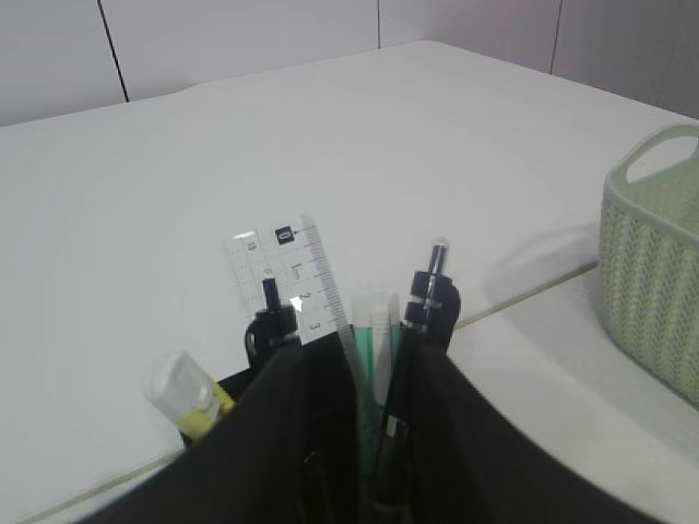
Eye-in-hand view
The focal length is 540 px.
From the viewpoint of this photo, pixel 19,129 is 0.646 m away.
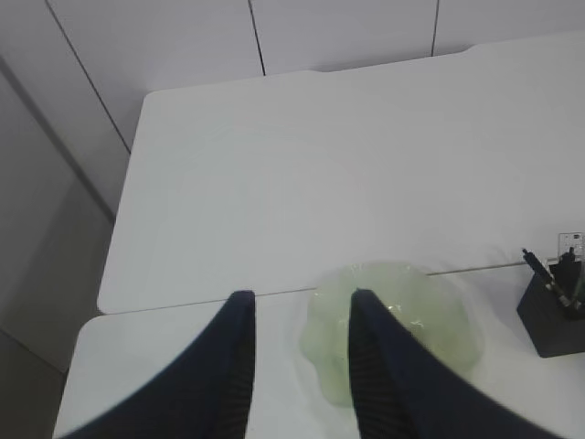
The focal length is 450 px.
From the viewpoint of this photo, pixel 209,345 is 0.089 m away.
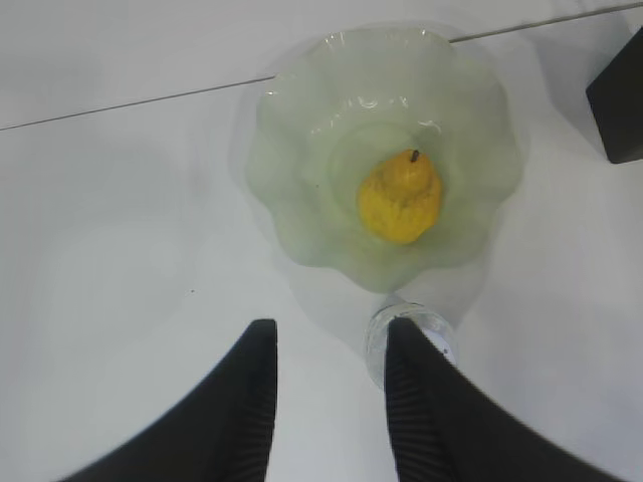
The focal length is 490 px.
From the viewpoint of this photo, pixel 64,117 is 0.494 m away.
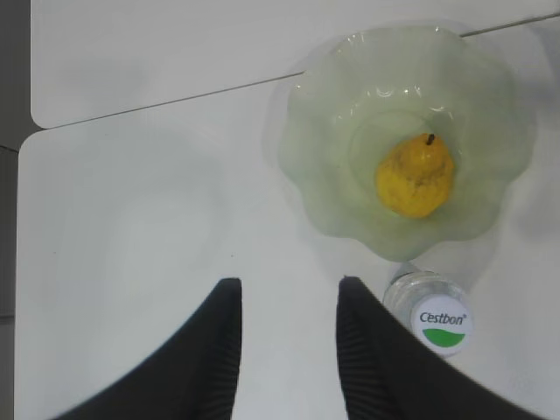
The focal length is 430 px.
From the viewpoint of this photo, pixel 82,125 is 0.531 m away.
